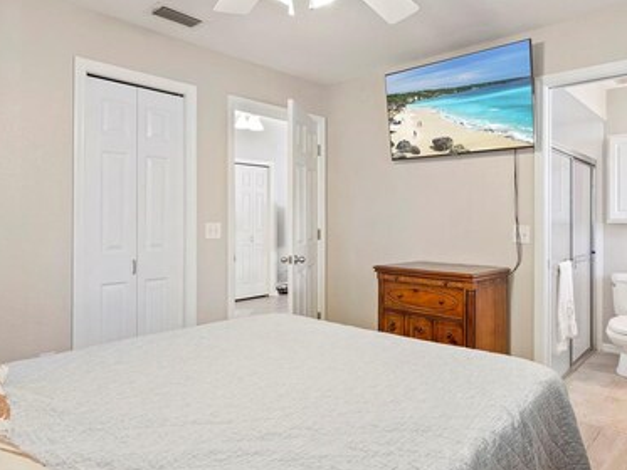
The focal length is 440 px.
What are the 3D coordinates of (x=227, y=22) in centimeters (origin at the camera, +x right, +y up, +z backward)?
(-50, 134, -288)

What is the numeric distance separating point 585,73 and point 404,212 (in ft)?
5.34

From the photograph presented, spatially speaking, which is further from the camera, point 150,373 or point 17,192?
point 17,192

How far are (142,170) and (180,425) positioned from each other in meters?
2.29

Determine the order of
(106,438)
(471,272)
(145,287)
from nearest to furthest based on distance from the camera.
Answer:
(106,438), (471,272), (145,287)

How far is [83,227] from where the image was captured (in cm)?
292

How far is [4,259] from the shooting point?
2.67 m

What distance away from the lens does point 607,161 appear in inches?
145

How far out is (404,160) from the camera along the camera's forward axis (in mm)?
3414

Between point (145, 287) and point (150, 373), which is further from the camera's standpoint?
point (145, 287)

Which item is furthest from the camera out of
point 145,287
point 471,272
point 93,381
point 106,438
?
point 145,287

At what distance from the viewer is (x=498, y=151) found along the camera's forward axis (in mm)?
2831

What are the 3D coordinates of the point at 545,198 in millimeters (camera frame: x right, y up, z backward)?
(1496, 232, -2602)

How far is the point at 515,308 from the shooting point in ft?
9.14

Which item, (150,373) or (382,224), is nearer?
(150,373)

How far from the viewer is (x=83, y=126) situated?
288cm

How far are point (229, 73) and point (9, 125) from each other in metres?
1.40

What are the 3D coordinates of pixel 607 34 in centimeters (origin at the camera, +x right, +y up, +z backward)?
(171, 117, -225)

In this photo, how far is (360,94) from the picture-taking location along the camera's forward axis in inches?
148

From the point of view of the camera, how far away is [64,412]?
1.32 m

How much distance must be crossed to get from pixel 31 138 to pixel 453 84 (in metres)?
2.54

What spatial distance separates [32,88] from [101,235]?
886mm

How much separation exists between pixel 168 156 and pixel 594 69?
280 cm
